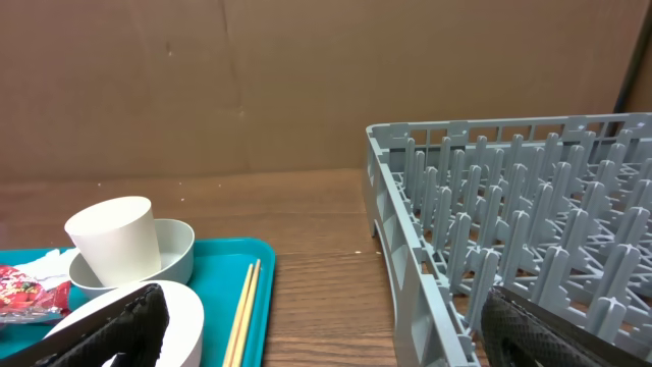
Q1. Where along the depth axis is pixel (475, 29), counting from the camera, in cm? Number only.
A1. 53.1

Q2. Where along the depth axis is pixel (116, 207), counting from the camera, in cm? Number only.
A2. 34.9

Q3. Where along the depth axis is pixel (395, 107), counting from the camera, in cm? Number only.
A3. 58.7

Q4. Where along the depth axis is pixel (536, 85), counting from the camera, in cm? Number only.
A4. 57.1

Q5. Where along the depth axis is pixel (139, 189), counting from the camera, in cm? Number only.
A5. 59.8

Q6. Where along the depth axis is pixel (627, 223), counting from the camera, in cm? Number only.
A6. 33.0

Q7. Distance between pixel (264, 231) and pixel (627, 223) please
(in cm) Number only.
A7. 40.7

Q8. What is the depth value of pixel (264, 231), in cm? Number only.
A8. 45.3

